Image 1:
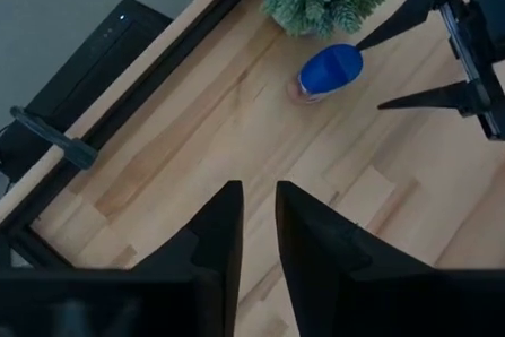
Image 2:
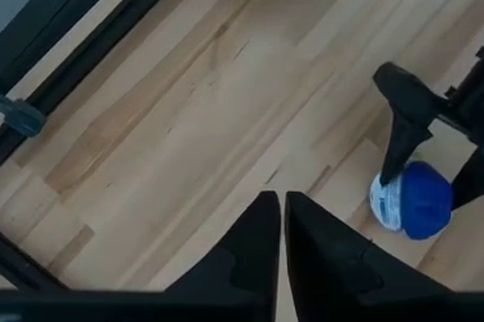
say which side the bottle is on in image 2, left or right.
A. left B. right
B. right
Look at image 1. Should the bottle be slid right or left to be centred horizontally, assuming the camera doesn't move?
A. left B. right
A. left
